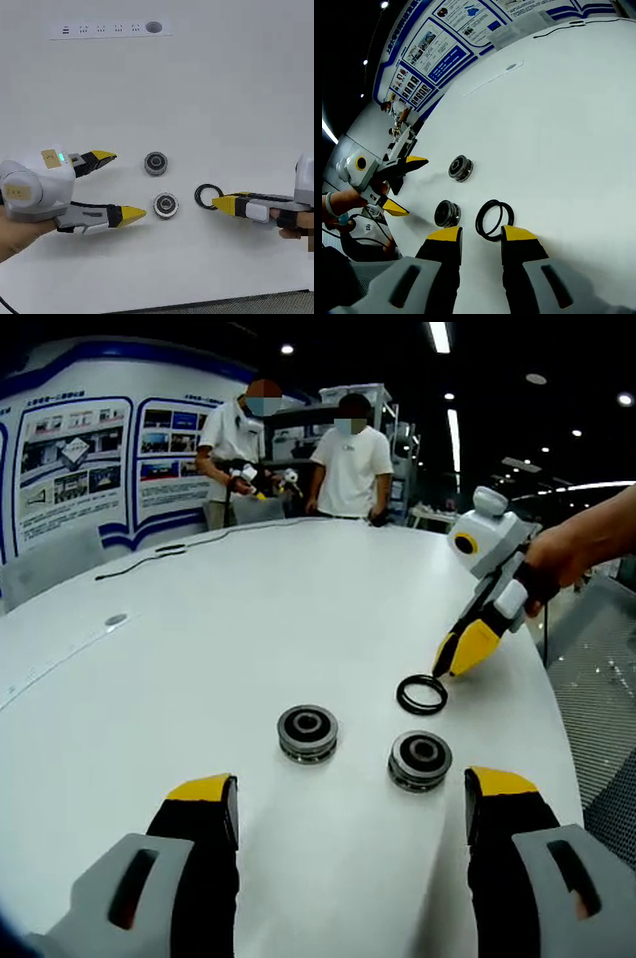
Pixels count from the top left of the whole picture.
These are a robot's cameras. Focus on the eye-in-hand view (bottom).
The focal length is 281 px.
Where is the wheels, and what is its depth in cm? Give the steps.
Pixel: (306, 733)
Edges: (279, 733), (337, 733)
Apparent span = 337 - 279 = 58 px
Real span ≈ 3.9 cm
Distance from the camera = focal length * real span / apparent span = 281 * 3.9 / 58 = 18.9 cm
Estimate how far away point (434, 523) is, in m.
4.547
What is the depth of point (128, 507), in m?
1.390
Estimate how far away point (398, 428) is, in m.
2.381
